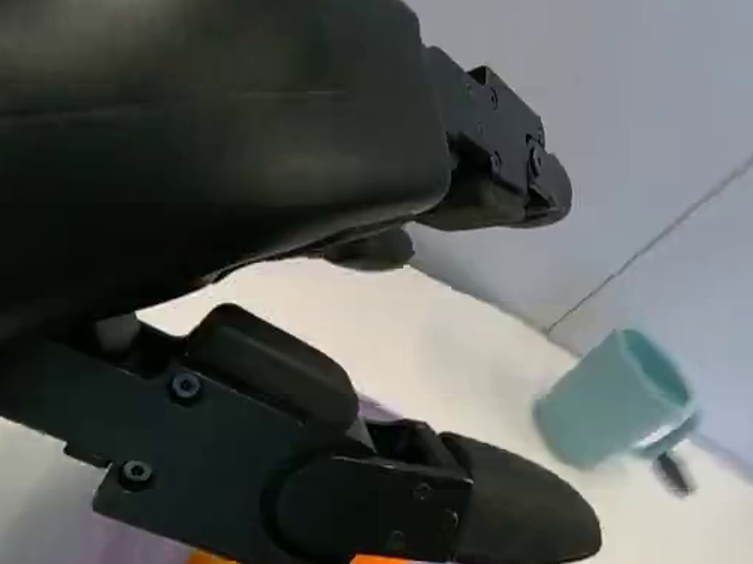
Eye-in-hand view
Prompt: Hey, how wide's the mug?
Response: To fit around the mug, the fingers should spread 10.0 centimeters.

